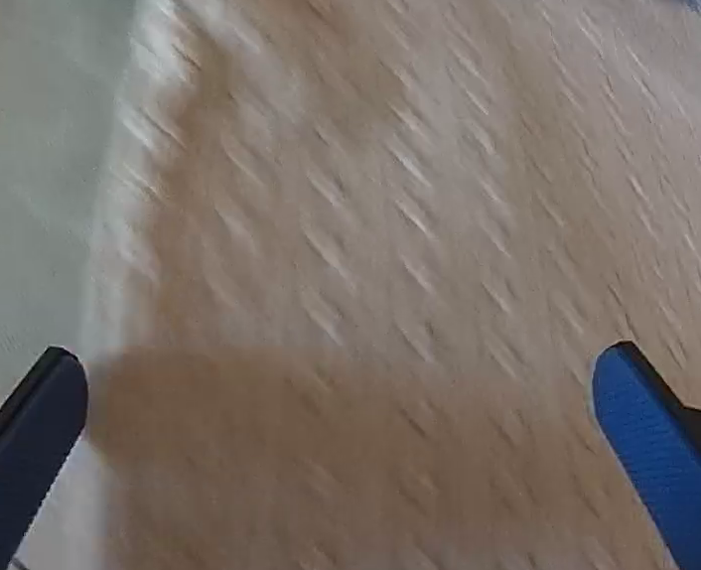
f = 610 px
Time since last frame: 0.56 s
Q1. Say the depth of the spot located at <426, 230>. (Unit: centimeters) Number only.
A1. 15.4

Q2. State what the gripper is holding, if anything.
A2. The gripper's jaws are open and not holding anything.

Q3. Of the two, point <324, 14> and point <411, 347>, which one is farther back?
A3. point <324, 14>

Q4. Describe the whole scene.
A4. A beige or tan fabric-like surface with rows of short diagonal ridges fills most of the view, with a shadow across its lower part. A pale grey-green surface shows along the left side. Two blue and black gripper fingers reach in from the lower left and right edges.

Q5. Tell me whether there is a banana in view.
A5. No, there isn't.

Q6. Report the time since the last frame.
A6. The time since the last frame is 0.56 s.

